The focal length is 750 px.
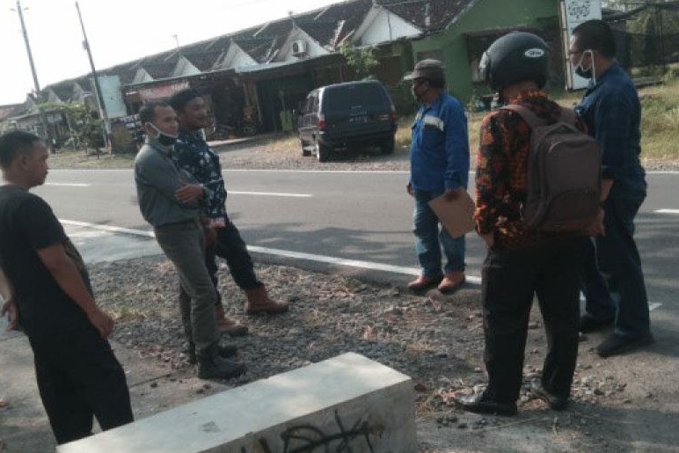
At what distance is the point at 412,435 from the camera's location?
332 cm

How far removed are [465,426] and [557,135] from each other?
5.04 ft

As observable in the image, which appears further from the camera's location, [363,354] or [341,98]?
[341,98]

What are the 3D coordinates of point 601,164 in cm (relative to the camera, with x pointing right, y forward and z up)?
(136, 400, 32)

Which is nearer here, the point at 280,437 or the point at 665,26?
the point at 280,437

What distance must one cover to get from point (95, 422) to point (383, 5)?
31.2 meters

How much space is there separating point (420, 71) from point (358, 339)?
209 centimetres

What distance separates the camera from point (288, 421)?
2.97 m

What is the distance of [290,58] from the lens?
3774 cm

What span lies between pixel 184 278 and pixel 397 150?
47.9 feet

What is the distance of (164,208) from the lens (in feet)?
15.7

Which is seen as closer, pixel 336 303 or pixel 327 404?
pixel 327 404

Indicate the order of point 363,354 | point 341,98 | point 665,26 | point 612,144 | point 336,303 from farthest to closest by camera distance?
1. point 665,26
2. point 341,98
3. point 336,303
4. point 363,354
5. point 612,144

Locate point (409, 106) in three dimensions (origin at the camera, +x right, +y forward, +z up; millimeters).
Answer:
(2785, 30511, 4776)

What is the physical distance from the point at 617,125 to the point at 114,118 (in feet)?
117

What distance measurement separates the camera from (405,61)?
3234cm

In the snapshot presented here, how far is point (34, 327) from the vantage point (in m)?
3.45

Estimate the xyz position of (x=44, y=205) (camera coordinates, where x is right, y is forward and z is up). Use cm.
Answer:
(-133, 332, 10)

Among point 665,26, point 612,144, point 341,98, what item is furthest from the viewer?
point 665,26

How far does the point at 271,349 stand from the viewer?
5510mm

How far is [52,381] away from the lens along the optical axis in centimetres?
366

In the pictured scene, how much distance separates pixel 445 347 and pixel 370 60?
26201mm

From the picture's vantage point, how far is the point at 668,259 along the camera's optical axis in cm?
665
